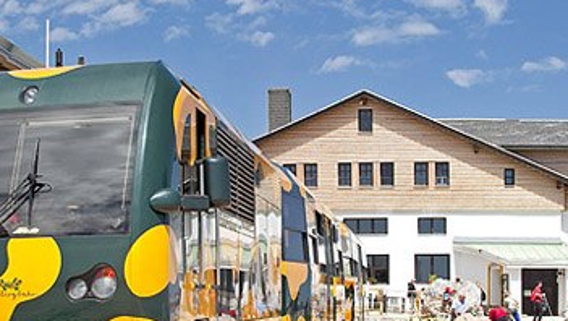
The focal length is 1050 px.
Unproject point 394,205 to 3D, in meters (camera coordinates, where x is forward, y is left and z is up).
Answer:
(52.75, -5.57, -2.25)

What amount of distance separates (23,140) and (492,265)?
43.7 metres

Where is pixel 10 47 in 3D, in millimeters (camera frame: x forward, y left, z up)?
(13704, 3457, 1418)

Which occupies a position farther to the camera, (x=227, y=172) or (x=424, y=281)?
(x=424, y=281)

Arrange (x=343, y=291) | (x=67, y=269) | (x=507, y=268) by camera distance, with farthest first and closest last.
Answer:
(x=507, y=268) → (x=343, y=291) → (x=67, y=269)

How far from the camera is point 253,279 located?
12347mm

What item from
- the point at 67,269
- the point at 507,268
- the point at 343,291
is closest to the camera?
the point at 67,269

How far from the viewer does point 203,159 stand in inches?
374

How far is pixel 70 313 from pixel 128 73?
83.9 inches

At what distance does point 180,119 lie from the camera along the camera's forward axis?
30.7ft

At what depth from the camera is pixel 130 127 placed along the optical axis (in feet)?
29.3

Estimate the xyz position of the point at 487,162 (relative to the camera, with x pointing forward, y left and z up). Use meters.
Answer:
(52.45, -10.30, -0.11)

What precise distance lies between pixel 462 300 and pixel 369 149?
17.6 m

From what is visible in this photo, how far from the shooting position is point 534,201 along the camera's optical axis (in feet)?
170

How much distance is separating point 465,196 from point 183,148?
44.0m

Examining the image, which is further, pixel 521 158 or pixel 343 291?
pixel 521 158

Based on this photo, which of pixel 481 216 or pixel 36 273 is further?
pixel 481 216

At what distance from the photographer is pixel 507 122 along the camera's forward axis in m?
59.5

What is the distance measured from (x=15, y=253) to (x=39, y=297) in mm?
423

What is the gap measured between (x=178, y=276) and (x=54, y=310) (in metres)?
1.04

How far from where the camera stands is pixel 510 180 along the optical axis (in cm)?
5220

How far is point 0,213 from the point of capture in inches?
349

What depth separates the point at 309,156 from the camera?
5372 centimetres
